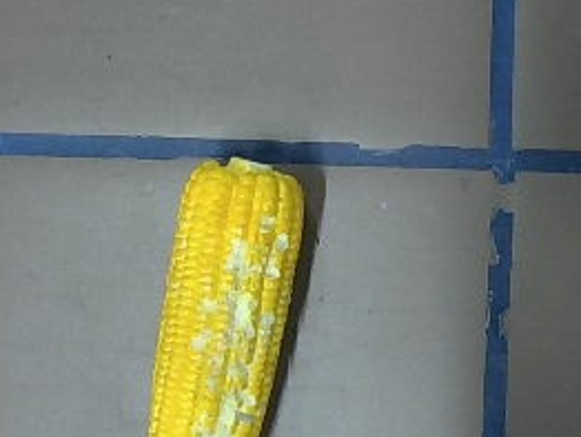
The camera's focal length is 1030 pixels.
Operator: What depth would a depth sensor at the camera report for the spot at pixel [338, 98]?
Robot: approximately 0.446 m
Operator: Depth to the spot at pixel [329, 291], please.
Robot: approximately 0.457 m
Operator: what depth is the spot at pixel [211, 134] at
Robot: approximately 0.457 m
Operator: distance from camera to the spot at pixel [174, 260]?
Robot: approximately 0.429 m
Operator: What distance separates the spot at pixel [233, 329] from the camera?
Robot: approximately 0.419 m
